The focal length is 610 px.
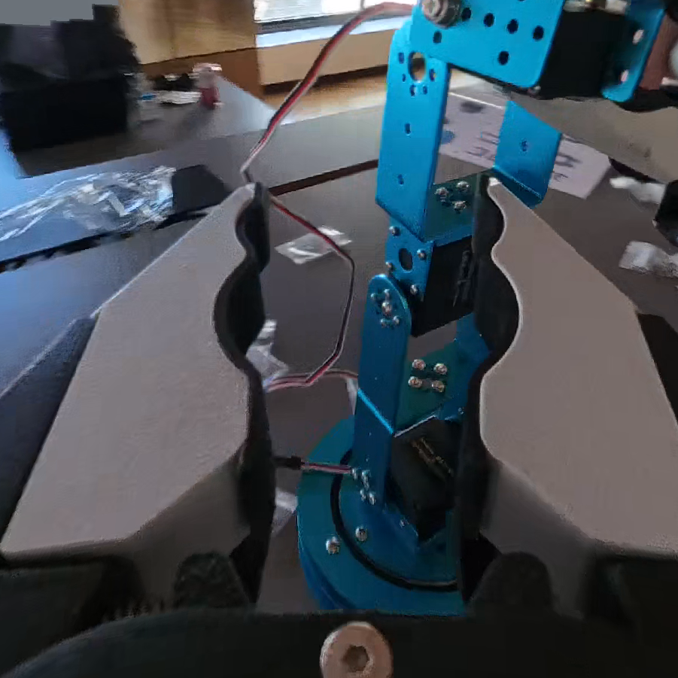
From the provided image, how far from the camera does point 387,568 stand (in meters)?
0.279

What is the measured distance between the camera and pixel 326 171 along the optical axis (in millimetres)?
720

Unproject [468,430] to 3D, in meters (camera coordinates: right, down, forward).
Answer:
(0.016, 0.010, 0.077)

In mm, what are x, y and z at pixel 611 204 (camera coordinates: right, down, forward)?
(321, -161, 671)

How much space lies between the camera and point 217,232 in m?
0.112

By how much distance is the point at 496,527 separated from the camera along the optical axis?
76 millimetres

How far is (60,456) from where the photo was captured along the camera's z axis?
0.077m

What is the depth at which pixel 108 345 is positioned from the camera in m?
0.091

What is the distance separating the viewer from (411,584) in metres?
0.275

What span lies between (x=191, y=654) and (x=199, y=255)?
0.066 m

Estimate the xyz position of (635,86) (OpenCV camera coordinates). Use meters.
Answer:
(0.074, -0.063, 0.137)

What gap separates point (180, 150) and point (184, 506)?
751mm

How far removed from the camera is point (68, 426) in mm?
80

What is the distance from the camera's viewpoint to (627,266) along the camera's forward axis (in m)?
0.577
